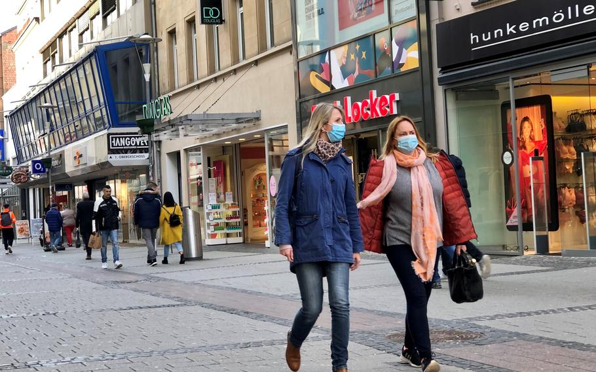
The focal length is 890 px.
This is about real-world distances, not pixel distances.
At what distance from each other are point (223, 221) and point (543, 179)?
1345 centimetres

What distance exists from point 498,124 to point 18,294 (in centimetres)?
872

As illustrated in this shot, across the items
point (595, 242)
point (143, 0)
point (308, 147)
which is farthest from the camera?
point (143, 0)

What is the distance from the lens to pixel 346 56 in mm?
19516

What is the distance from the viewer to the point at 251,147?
27109 millimetres

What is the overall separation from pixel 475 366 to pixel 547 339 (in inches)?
46.6

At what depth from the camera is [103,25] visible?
1468 inches

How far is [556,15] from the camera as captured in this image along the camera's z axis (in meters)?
13.7

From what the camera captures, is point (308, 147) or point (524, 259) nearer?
point (308, 147)

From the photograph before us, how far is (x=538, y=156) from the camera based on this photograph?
15.3 metres

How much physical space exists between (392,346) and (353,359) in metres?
0.61

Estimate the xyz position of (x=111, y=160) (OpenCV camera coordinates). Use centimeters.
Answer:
(-625, -87, 2972)

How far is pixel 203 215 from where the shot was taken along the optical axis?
2795 centimetres

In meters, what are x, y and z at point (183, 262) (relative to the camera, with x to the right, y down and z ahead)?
(-2.45, 1.64, 18.92)

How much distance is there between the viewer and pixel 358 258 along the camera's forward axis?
5.79 m

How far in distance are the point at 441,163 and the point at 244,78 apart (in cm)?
1845

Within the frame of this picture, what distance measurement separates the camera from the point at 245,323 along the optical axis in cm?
880

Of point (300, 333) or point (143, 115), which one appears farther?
point (143, 115)

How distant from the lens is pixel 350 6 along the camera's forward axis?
19.2 m

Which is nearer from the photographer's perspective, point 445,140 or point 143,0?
point 445,140

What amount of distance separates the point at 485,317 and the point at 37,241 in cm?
3927

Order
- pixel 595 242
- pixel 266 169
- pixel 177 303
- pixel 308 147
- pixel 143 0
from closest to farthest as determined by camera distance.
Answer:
pixel 308 147
pixel 177 303
pixel 595 242
pixel 266 169
pixel 143 0

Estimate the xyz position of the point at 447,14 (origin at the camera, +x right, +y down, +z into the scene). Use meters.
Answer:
(2.74, -3.15, 16.30)
